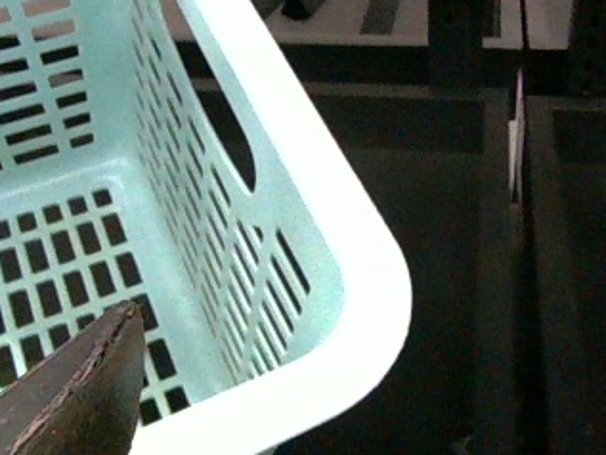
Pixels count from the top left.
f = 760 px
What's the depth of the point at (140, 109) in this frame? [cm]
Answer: 40.4 cm
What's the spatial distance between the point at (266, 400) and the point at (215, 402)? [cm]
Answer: 1.2 cm
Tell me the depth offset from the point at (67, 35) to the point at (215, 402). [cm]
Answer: -20.8 cm
